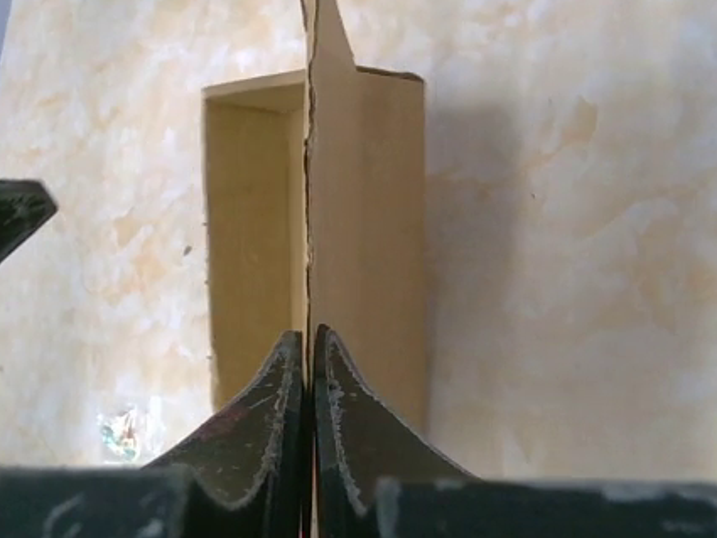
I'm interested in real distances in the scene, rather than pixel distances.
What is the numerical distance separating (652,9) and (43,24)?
0.62m

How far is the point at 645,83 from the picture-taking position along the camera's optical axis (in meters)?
0.27

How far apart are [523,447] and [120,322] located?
322mm

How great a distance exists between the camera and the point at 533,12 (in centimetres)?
31.1

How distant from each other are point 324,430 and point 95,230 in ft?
1.61

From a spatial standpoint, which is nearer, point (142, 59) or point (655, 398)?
point (655, 398)

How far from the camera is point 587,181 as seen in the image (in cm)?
28.2

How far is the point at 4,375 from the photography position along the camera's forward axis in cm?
59.4

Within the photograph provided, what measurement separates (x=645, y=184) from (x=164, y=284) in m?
0.32

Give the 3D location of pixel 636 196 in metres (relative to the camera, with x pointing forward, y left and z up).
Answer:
(0.269, -0.111, 0.029)

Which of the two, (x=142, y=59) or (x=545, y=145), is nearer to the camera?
(x=545, y=145)

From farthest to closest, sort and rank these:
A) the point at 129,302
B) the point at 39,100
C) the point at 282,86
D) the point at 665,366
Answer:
the point at 39,100, the point at 129,302, the point at 282,86, the point at 665,366

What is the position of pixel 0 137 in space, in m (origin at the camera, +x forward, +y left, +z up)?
(0.693, 0.388, 0.143)

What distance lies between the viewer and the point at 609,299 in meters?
0.27

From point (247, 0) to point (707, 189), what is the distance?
1.084ft

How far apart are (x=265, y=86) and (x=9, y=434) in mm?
453

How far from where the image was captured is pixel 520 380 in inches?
11.28

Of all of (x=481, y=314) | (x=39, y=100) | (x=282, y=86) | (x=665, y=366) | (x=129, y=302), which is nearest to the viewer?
(x=665, y=366)

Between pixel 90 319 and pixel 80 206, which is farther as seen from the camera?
pixel 80 206

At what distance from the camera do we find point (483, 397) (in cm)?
29.6

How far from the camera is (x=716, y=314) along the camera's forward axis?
0.24 meters

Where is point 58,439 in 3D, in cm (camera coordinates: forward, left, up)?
(51.5, 23.9, -13.5)

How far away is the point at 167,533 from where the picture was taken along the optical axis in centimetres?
3.1
